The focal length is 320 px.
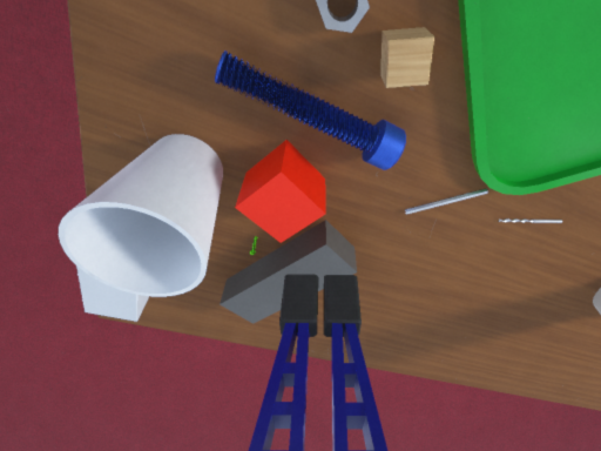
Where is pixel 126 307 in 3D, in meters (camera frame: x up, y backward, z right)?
(-0.075, -0.309, -0.157)

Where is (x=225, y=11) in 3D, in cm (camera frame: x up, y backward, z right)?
(12.4, -19.5, -4.2)

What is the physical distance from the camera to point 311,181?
0.795 ft

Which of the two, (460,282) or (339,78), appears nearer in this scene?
(339,78)

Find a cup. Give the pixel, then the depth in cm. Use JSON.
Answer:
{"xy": [142, 240], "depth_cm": 23.9}

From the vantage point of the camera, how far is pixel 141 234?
24.1cm

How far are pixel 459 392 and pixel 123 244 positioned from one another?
245.2 cm

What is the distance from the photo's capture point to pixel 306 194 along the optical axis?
0.23 metres

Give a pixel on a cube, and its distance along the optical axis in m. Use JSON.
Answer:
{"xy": [406, 56], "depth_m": 0.180}

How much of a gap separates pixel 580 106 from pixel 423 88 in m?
0.11

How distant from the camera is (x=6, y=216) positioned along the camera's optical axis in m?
1.19

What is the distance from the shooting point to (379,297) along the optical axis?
37.1 cm

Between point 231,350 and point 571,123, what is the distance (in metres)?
1.80

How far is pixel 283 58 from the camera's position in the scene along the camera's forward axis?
0.687 ft

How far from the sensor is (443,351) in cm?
45.1

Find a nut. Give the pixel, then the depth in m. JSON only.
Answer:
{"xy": [352, 17], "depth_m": 0.180}

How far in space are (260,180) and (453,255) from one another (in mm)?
214

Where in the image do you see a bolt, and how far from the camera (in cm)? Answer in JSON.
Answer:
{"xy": [316, 113], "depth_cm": 20.9}

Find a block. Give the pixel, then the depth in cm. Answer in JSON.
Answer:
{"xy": [283, 193], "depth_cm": 22.3}

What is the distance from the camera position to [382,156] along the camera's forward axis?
216 millimetres
